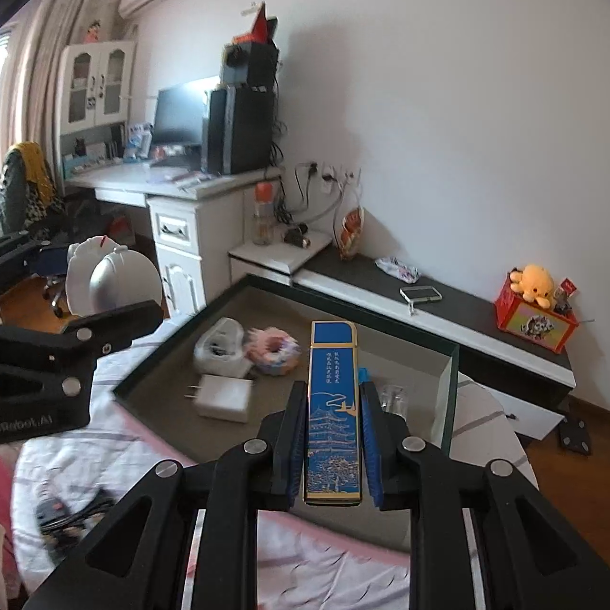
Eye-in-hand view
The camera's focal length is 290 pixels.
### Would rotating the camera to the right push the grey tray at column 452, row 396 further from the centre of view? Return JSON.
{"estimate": "no"}

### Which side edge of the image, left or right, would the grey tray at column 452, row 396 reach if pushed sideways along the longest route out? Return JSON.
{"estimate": "left"}

